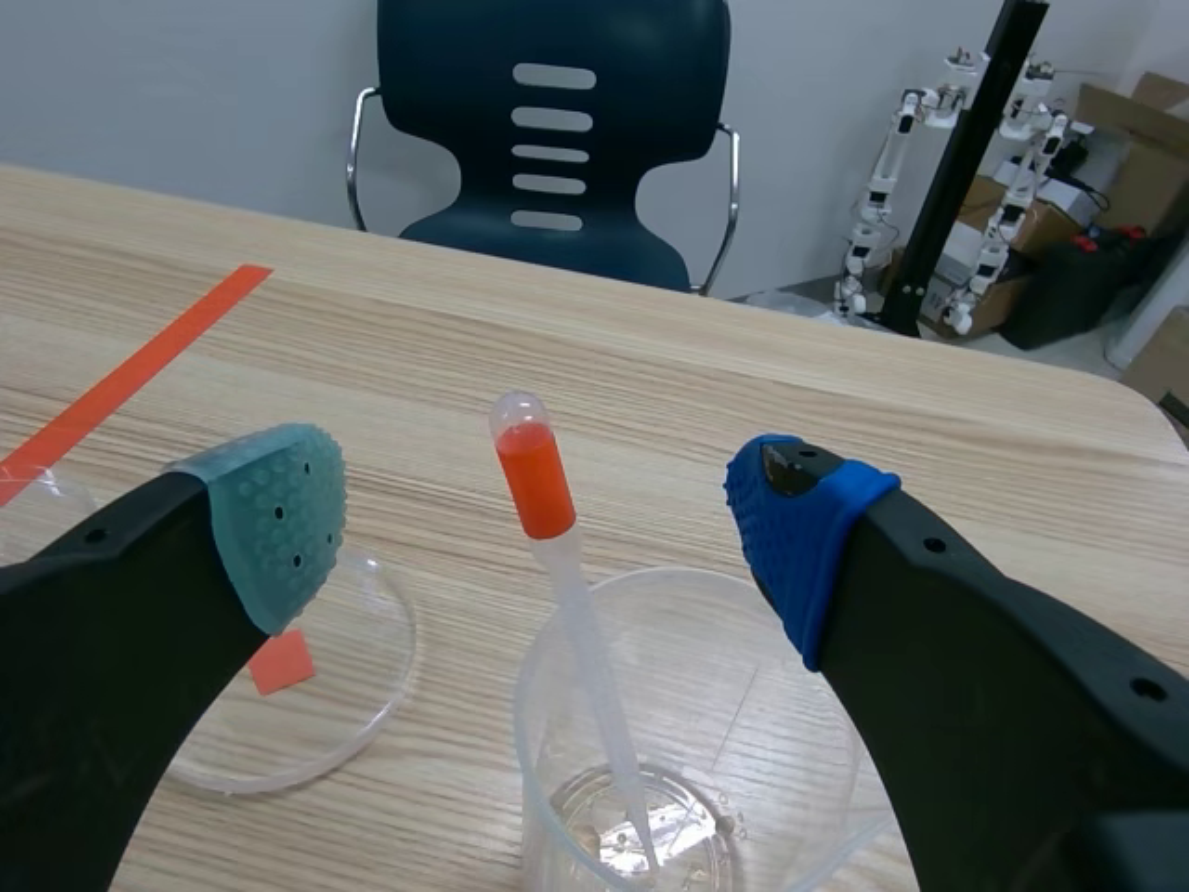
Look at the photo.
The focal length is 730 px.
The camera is 9 inches above the table.
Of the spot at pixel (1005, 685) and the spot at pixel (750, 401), the spot at pixel (1005, 685) is higher.
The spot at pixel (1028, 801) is 7 inches above the table.
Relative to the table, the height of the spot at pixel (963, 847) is 6 inches.
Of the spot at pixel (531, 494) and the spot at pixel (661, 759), the spot at pixel (531, 494) is higher.
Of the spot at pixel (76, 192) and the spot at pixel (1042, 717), the spot at pixel (76, 192) is lower.
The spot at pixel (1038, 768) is 7 inches above the table.
